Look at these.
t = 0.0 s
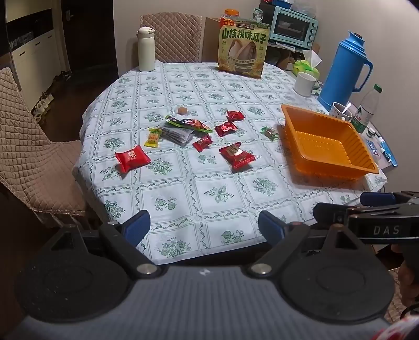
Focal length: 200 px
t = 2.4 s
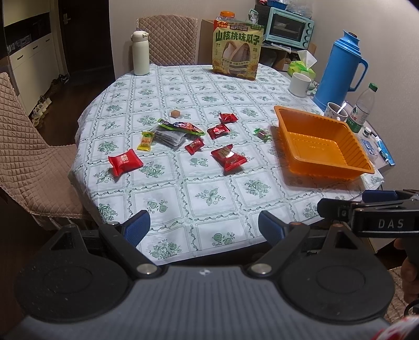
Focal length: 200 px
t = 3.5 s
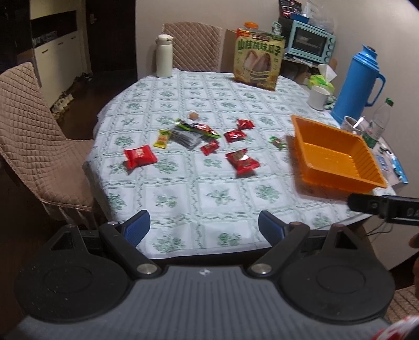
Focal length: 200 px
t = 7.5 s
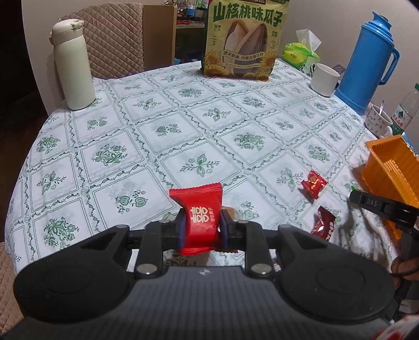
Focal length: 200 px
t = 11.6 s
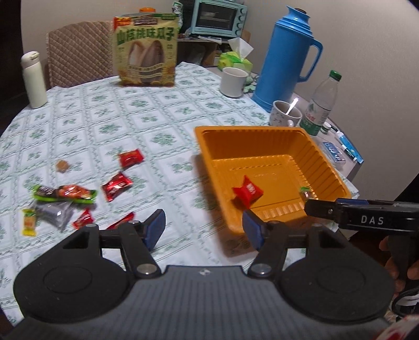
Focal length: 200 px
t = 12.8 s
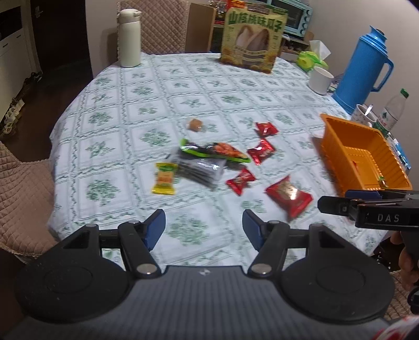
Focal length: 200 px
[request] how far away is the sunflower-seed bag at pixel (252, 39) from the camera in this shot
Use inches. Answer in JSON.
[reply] {"result_in": 20.2}
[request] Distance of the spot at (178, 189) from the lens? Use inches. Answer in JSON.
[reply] {"result_in": 11.0}
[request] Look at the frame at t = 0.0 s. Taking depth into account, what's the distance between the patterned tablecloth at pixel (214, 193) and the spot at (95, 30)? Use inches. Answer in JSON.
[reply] {"result_in": 123.9}
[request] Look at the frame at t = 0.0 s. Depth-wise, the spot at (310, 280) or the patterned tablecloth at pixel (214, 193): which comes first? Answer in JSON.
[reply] {"result": "spot at (310, 280)"}
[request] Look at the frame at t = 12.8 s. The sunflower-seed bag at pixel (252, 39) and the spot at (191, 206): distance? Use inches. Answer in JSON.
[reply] {"result_in": 21.6}
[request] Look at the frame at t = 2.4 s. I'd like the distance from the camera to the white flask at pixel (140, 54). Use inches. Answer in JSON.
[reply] {"result_in": 25.4}
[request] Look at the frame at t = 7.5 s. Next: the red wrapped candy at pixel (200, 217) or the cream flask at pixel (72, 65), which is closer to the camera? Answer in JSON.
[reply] {"result": "red wrapped candy"}
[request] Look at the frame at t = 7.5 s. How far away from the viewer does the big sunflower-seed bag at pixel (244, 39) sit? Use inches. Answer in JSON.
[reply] {"result_in": 14.9}
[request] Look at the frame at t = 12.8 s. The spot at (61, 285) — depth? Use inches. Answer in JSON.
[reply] {"result_in": 1.6}
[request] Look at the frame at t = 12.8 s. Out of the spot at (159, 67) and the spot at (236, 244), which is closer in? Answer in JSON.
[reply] {"result": "spot at (236, 244)"}
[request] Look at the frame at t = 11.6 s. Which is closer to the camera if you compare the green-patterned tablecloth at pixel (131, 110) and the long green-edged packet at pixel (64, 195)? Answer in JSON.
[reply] {"result": "long green-edged packet"}
